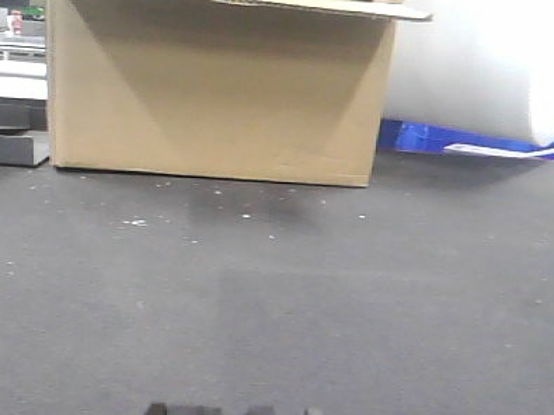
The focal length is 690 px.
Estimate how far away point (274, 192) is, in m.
0.918
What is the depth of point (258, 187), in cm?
93.7
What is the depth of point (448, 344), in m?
0.511
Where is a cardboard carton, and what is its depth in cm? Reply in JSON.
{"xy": [250, 90], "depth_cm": 91.7}
